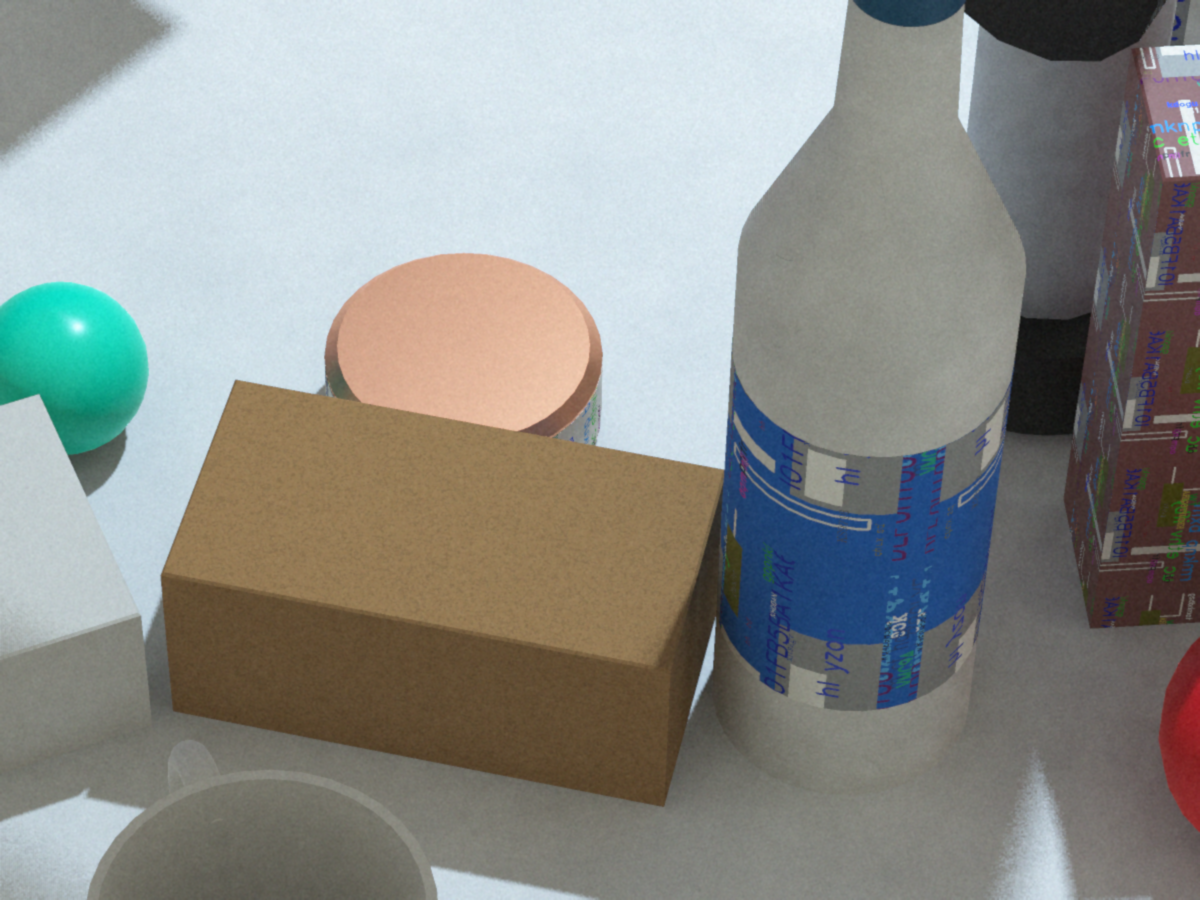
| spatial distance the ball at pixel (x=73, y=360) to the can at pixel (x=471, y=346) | 12 centimeters |
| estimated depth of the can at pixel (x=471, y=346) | 133 centimeters |
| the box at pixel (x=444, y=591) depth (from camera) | 123 centimeters |
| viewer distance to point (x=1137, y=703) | 129 centimeters |
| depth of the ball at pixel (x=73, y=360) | 131 centimeters |
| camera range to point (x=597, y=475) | 126 centimeters |
